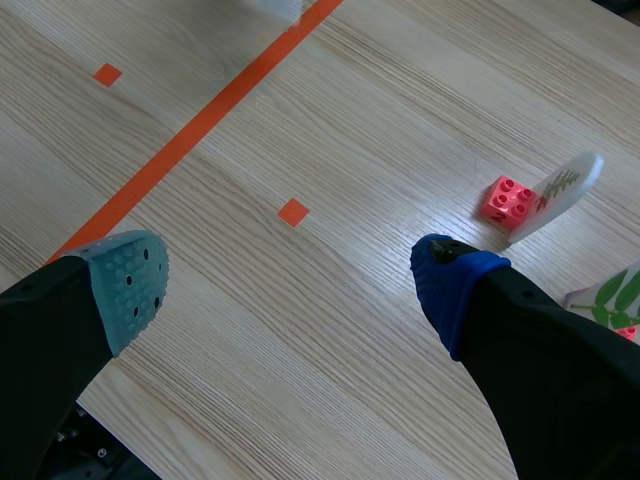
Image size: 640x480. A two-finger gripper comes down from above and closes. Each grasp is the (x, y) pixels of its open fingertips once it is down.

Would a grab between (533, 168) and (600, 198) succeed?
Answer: Yes

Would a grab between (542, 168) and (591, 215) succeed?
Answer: Yes

